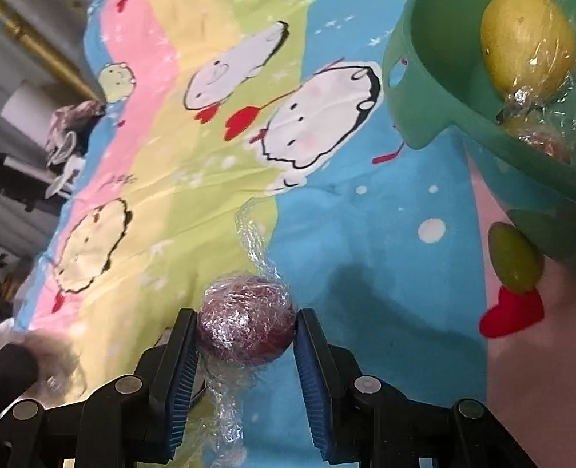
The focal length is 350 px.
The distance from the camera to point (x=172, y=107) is 17 inches.
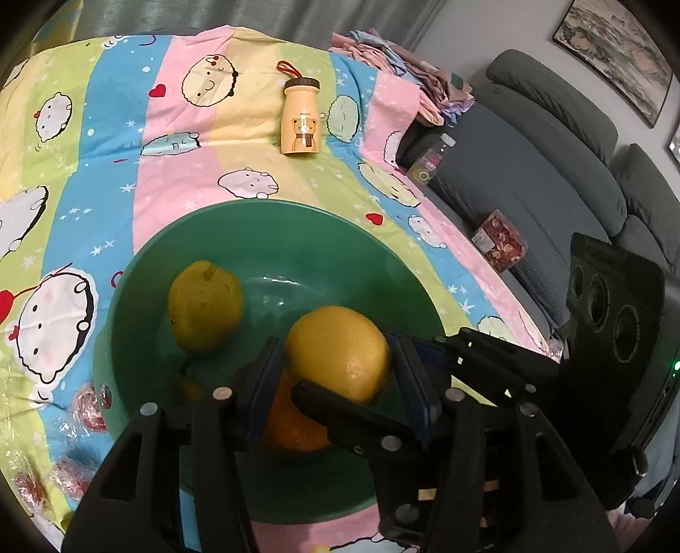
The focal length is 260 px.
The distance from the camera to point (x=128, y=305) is 4 inches.
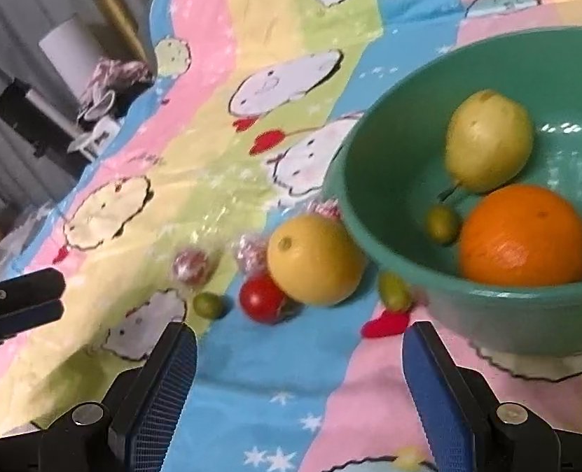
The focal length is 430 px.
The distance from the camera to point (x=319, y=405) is 8 inches.
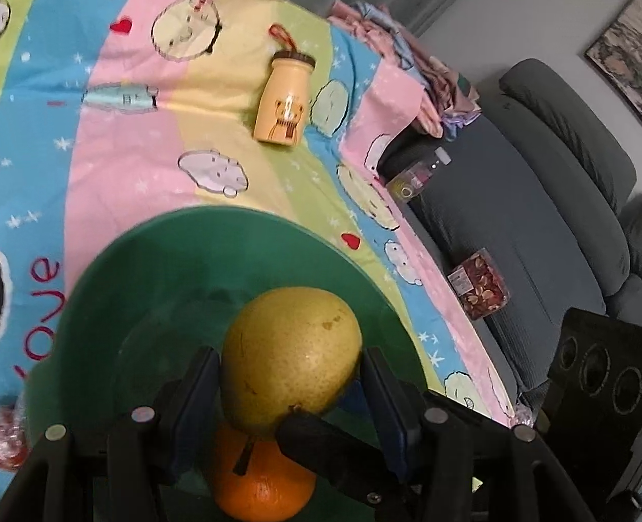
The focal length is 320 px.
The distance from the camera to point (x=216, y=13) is 12 inches.
